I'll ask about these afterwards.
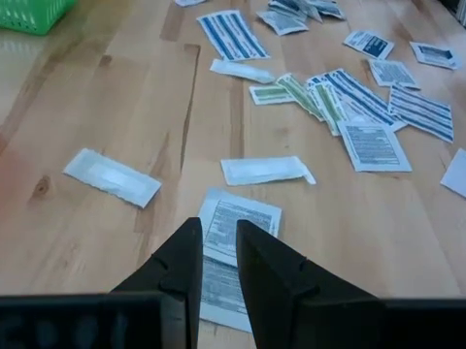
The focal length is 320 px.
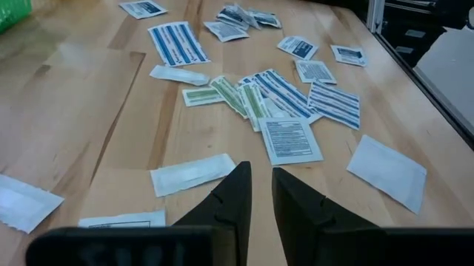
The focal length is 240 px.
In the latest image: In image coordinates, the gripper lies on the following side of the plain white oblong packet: right.
